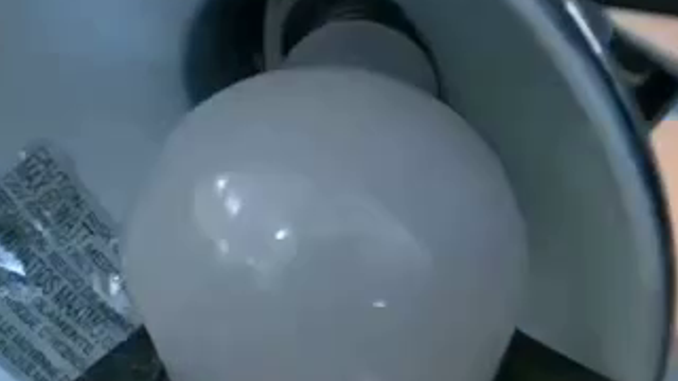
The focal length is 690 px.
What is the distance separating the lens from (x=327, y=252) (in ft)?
0.246

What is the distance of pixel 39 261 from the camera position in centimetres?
14.7

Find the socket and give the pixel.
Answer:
(314,7)

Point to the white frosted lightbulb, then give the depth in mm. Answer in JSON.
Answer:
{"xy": [325, 274], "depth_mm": 75}

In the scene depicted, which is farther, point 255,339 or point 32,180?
point 32,180

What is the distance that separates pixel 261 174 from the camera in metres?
0.077

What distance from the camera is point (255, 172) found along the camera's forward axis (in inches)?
3.02

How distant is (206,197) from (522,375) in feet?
0.142

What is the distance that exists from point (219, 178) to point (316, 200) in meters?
0.012

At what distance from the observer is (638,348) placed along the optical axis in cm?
10.2

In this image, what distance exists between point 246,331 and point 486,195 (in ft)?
0.105

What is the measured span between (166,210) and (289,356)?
0.073 ft

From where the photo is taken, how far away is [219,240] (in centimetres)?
7.6

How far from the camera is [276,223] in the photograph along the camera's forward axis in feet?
0.246

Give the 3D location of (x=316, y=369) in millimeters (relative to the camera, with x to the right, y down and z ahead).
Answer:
(-3, 20, 76)

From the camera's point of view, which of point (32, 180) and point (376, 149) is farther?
point (32, 180)

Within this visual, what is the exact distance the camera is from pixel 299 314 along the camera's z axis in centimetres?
7.5

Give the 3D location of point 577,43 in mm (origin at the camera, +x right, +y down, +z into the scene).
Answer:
(29, -18, 90)
